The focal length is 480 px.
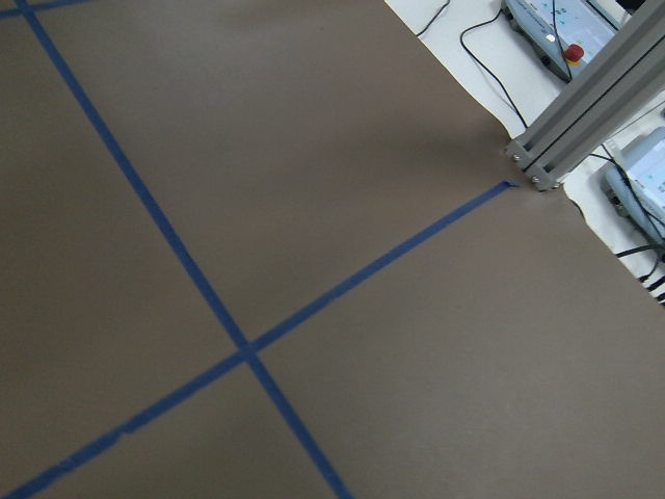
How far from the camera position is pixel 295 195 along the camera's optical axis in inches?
17.90

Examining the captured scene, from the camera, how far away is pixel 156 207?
41.1 centimetres

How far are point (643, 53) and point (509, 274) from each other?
0.226 meters

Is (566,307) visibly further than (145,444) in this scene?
Yes

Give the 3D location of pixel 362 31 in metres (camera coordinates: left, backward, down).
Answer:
(-0.035, -0.587, -0.264)

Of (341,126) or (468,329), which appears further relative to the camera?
(341,126)

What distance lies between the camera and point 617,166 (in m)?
0.732

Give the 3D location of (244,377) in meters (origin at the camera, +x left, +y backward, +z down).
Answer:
(0.068, -0.368, 0.100)

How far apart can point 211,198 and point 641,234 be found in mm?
621

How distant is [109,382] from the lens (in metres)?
0.341

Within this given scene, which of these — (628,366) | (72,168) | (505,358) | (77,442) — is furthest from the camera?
(628,366)

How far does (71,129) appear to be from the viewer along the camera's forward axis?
42.2 centimetres

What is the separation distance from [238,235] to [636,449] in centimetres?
40.6

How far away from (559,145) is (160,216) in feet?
1.321

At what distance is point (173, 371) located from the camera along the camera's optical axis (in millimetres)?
356

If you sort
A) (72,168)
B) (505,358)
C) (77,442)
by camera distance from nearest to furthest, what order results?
(77,442) < (72,168) < (505,358)

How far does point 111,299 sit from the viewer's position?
0.367 metres

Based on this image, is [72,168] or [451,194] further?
[451,194]

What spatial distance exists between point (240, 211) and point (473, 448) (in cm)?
28.1

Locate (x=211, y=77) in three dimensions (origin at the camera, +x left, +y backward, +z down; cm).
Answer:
(12.5, -49.1, -17.4)

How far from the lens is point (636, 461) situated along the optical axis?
427 millimetres

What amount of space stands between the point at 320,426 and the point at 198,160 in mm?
257

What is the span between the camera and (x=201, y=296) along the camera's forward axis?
38.7cm
